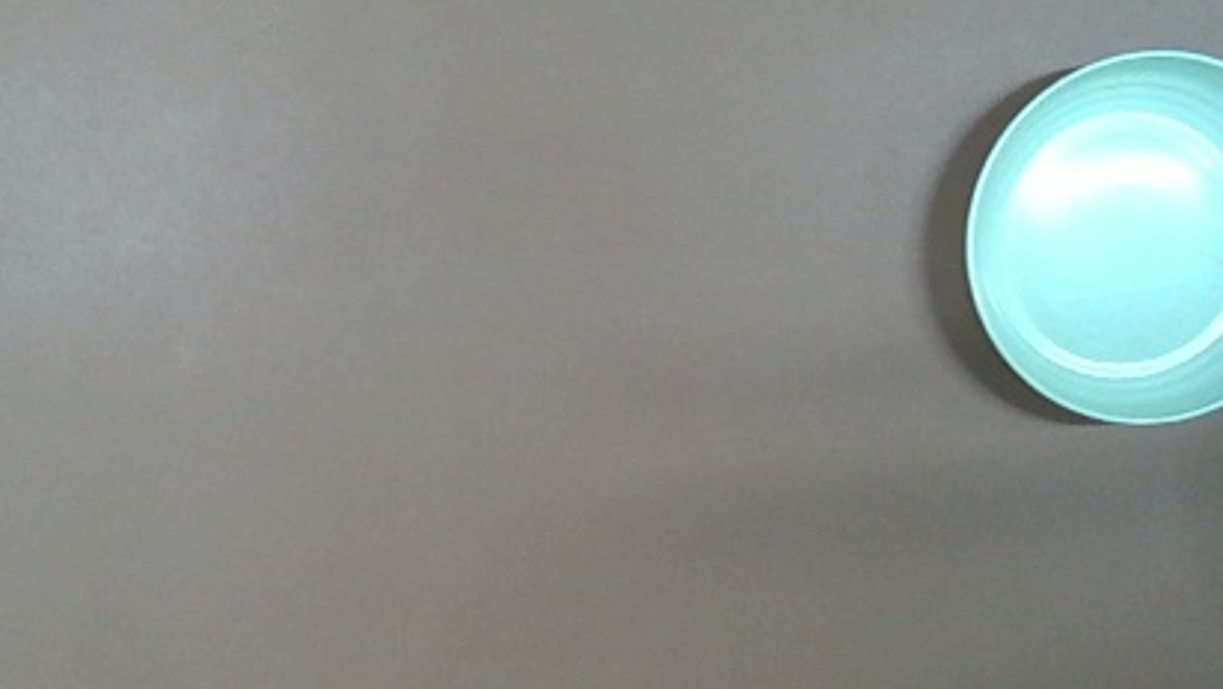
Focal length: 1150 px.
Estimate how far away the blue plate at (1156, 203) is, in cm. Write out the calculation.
Actual size ~ 19.8 cm
Edges: (1153, 51), (1153, 420)
Size in the image = 420 - 51 = 369 px
Distance from the camera = focal length * actual size / size in the image = 1150 * 19.8 / 369 = 61.7 cm
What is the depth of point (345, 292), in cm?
63.7
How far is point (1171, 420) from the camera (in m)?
0.642
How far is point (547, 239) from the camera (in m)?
0.635
